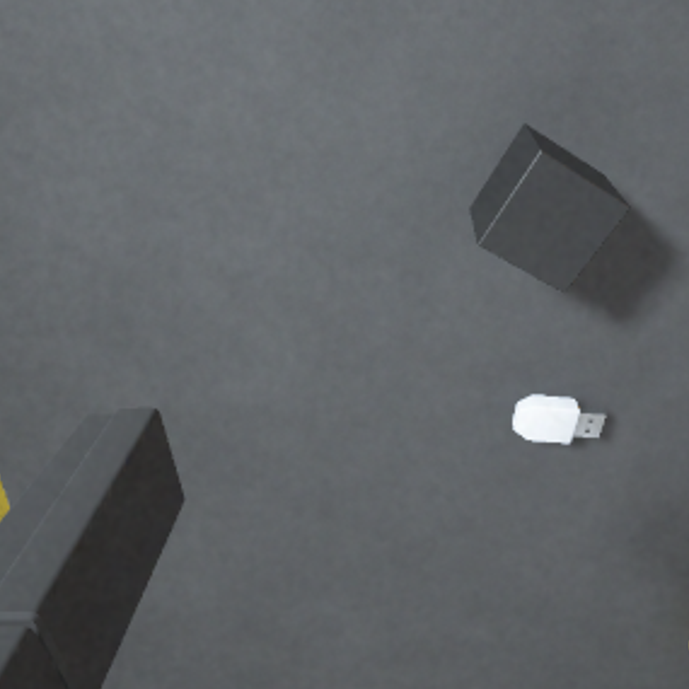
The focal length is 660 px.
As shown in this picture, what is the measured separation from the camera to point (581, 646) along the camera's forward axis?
1.115 feet

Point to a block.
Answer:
(545,209)

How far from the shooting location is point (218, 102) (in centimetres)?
21.2

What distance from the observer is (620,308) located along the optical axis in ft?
0.767

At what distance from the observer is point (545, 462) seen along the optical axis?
275mm

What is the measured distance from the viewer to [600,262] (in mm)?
225

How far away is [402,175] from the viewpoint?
21.7 cm

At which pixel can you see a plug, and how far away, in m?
(557, 419), 0.252 m

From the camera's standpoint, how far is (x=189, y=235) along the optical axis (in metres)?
0.236

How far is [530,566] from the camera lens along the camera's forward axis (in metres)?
0.310
